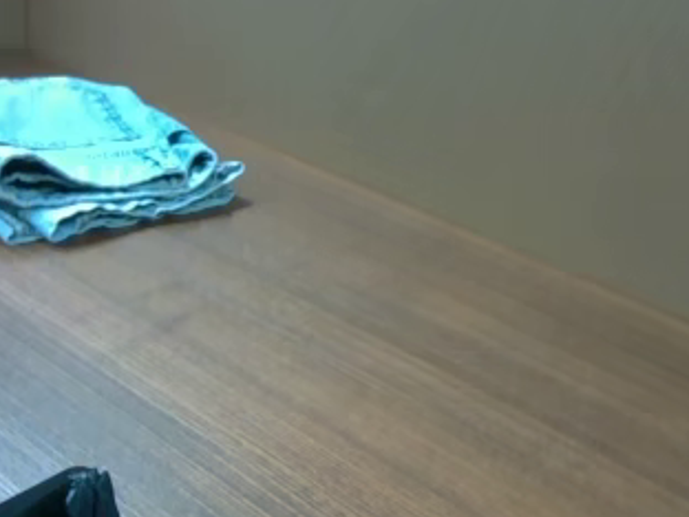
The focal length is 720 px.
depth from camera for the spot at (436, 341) Approx. 50 centimetres
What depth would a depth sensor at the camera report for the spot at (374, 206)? Approx. 72 centimetres
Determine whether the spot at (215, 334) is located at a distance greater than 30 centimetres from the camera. Yep
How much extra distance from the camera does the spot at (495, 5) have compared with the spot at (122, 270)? Approx. 8 centimetres
